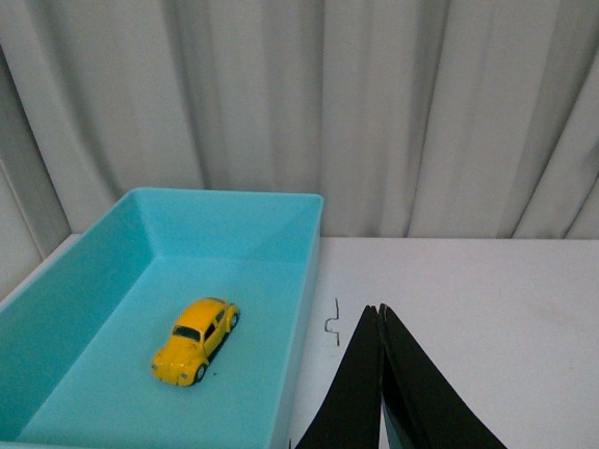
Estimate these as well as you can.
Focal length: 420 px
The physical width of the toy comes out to 4.5 centimetres.
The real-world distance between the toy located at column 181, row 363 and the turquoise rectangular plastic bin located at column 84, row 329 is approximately 12.7 centimetres.
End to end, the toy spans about 9.0 centimetres.
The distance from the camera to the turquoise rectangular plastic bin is 42.0 centimetres.
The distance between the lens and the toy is 37.3 centimetres.
